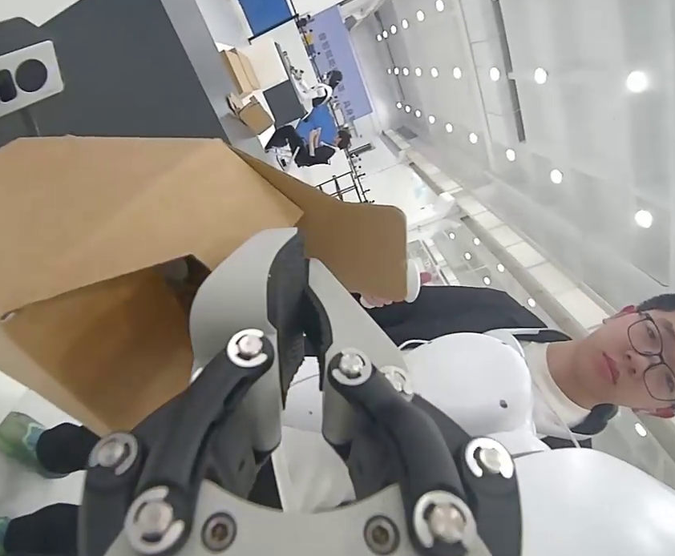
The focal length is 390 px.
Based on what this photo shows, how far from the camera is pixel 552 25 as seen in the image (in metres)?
5.973

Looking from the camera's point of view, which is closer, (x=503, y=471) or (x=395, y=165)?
(x=503, y=471)

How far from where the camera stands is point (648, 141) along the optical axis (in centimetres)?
572.0

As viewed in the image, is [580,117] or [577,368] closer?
[577,368]

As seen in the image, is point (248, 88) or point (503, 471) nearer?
point (503, 471)

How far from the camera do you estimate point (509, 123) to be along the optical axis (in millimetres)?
7679

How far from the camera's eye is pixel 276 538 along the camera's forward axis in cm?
5.9

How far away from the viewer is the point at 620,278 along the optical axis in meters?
7.437

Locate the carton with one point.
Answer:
[64, 216]

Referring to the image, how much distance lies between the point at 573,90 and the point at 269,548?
7902mm

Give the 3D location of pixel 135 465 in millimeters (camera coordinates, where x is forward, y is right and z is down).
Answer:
(66, -37, 34)

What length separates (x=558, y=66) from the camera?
6.252m

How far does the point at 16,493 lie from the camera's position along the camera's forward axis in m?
0.992

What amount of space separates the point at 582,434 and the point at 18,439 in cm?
138.5

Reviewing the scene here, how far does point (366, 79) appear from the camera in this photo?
8.135 meters

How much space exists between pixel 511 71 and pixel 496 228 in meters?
2.945

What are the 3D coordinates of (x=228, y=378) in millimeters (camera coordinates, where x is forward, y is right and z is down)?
(80, -23, 21)

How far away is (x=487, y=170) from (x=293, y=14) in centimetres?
514.2
